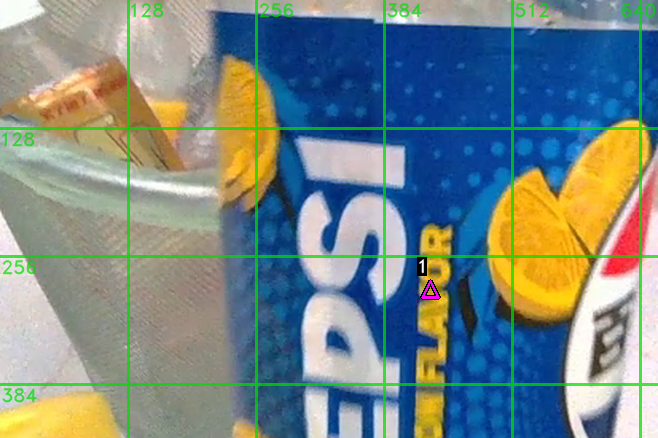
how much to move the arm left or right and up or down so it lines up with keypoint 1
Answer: Right 0.0 centimetres / up 3.2 centimetres
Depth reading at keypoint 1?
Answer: ~6.9 centimetres
